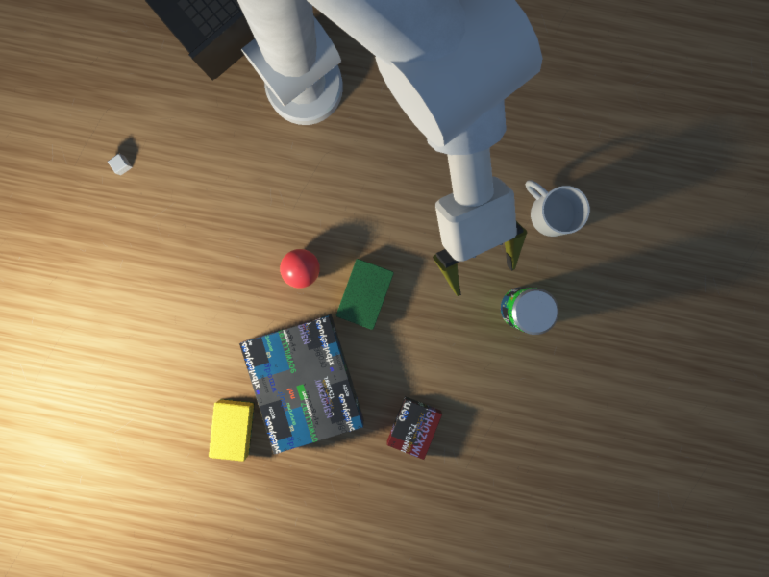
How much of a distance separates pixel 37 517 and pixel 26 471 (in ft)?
0.278

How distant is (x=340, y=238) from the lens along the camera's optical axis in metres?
1.099

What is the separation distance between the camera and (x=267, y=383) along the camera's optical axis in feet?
3.452

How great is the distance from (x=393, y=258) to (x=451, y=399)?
0.883ft

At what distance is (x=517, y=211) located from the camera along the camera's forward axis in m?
1.098

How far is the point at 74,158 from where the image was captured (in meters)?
1.094

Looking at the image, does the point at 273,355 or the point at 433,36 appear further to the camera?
the point at 273,355

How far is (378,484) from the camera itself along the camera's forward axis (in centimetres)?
111.0

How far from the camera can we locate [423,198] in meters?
1.097

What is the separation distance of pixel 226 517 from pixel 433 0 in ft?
3.092

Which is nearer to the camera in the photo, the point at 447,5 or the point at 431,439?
the point at 447,5

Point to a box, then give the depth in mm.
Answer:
(302, 384), 1052 mm

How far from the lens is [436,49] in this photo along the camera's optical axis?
19.85 inches

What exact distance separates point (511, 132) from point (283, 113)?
0.396m

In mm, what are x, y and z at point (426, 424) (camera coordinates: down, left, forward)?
(234, -72, 1077)

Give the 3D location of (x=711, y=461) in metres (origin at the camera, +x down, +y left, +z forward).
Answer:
(0.305, -0.579, 1.110)

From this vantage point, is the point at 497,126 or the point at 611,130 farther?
the point at 611,130

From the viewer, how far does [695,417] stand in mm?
1108

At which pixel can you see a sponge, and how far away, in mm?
(232, 430), 1069 mm
